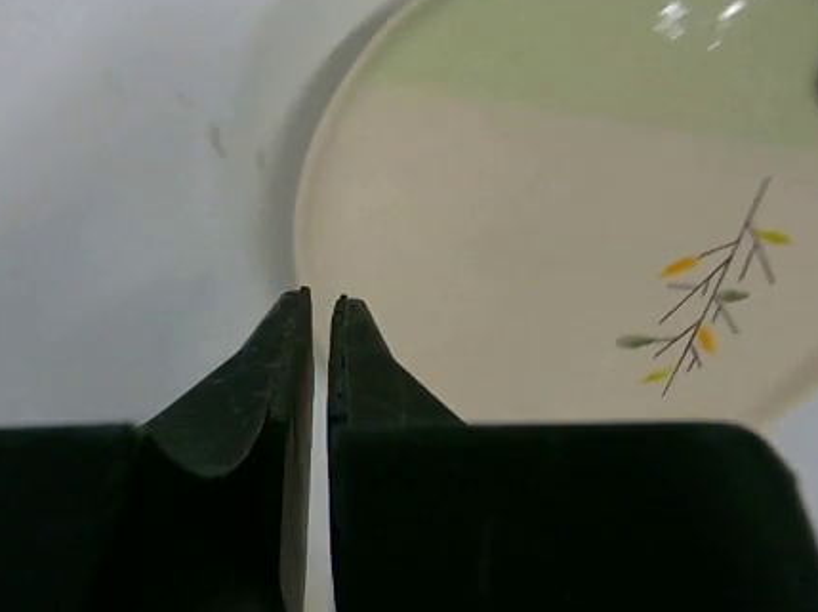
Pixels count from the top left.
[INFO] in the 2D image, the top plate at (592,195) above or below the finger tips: above
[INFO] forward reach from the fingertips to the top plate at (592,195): 9.0 centimeters
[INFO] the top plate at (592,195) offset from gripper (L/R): 8.6 centimeters right
